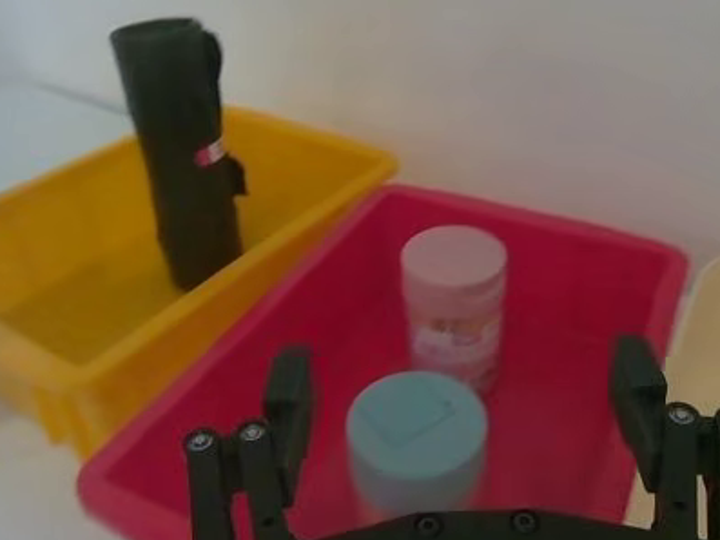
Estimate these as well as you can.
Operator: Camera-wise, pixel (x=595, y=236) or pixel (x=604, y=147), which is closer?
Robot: Pixel (x=595, y=236).
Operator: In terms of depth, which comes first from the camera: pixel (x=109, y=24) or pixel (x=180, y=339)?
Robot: The nearer one is pixel (x=180, y=339).
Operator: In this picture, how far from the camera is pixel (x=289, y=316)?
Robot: Maybe 34.7 cm.
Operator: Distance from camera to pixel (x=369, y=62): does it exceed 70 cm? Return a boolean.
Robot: false
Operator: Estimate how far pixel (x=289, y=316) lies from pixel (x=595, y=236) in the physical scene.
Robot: roughly 16.1 cm
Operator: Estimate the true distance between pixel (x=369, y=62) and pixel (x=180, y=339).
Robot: Around 25.2 cm.
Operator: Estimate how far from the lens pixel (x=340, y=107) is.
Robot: Approximately 53.3 cm.
